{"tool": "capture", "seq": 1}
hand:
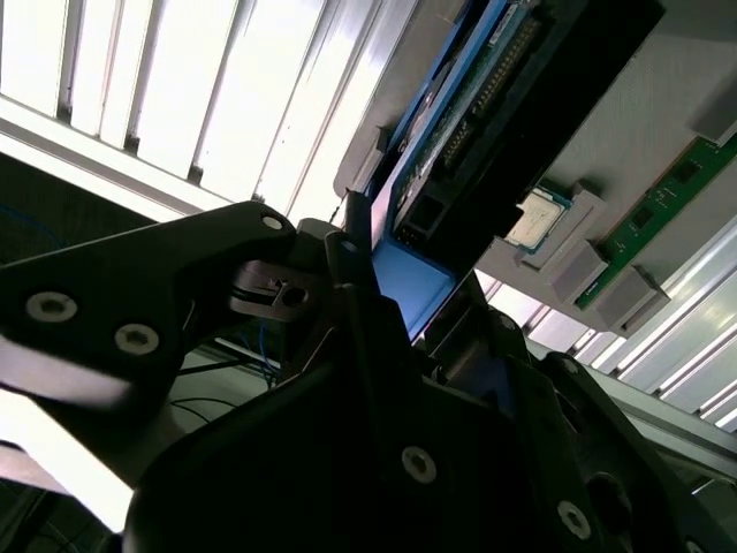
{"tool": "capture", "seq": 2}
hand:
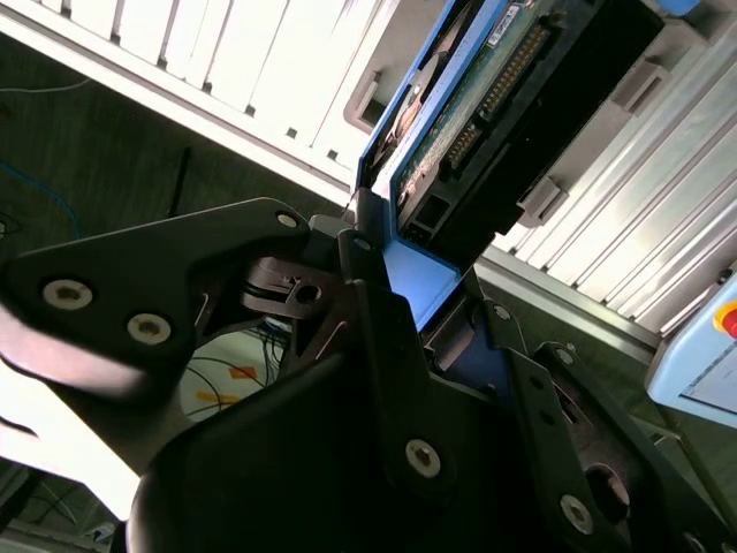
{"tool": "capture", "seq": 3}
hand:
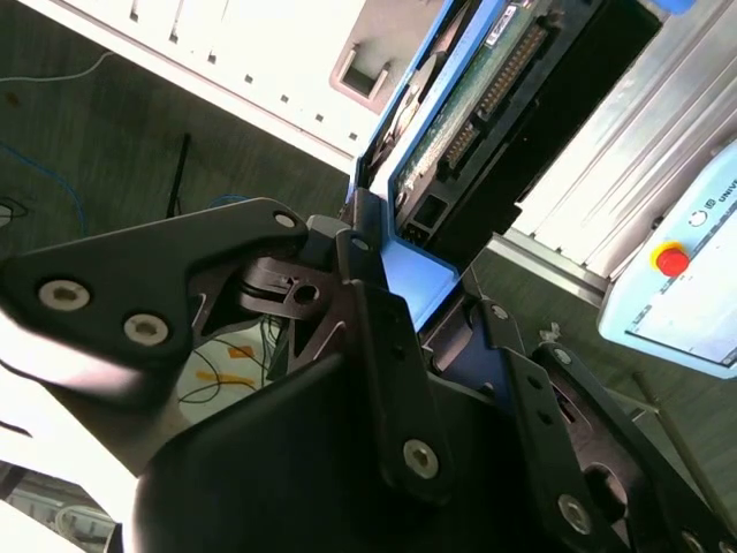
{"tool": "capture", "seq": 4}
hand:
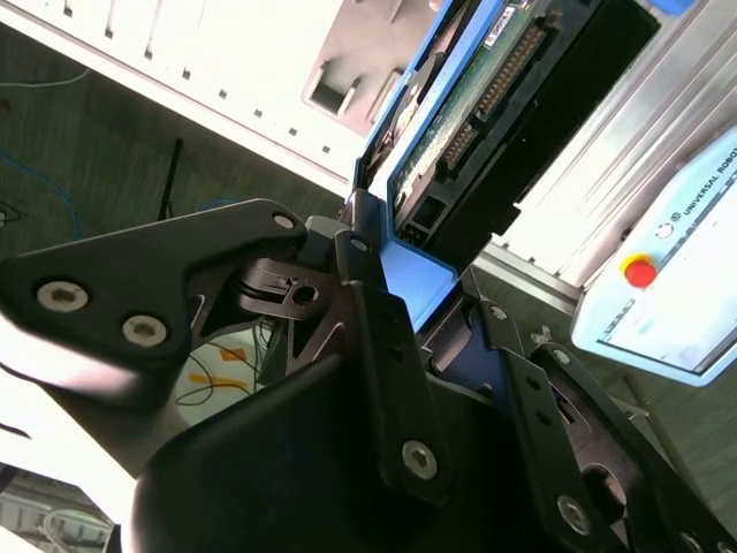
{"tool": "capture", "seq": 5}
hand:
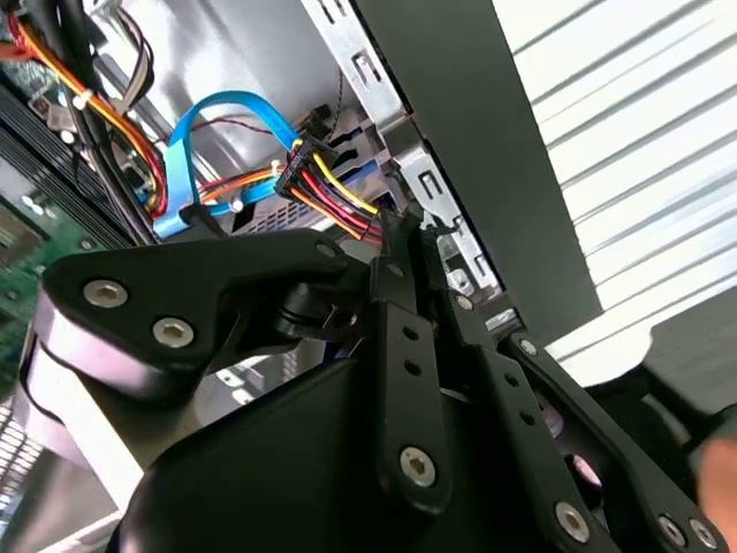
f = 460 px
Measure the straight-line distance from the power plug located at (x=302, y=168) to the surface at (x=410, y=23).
approx. 5.9 cm
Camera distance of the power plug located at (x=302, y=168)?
approx. 16.3 cm
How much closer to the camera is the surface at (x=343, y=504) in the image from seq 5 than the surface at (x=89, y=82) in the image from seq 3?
120.6 cm
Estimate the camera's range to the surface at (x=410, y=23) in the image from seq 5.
approx. 13.4 cm
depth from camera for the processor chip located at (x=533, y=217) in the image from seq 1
approx. 24.8 cm
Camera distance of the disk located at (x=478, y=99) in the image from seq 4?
approx. 11.6 cm
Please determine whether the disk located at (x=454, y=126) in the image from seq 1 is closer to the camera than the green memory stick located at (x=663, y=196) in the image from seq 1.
yes
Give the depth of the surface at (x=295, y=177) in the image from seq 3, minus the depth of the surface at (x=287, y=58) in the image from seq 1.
114.8 cm
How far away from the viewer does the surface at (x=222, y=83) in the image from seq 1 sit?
approx. 24.3 cm
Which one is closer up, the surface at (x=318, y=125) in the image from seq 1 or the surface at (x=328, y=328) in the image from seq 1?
the surface at (x=328, y=328) in the image from seq 1
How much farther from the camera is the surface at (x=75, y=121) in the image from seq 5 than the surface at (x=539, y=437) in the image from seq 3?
13.5 cm
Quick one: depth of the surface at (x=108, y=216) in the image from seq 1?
approx. 124.2 cm
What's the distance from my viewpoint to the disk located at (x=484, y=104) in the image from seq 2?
approx. 11.4 cm
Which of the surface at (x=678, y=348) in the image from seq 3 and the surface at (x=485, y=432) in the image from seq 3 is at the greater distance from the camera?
the surface at (x=678, y=348) in the image from seq 3
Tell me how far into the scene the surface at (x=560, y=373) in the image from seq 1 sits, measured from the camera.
approx. 11.1 cm
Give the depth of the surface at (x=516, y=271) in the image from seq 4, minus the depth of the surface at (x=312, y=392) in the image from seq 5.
48.7 cm
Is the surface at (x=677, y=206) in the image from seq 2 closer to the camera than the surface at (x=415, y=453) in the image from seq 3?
no
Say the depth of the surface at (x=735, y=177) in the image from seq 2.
approx. 39.9 cm
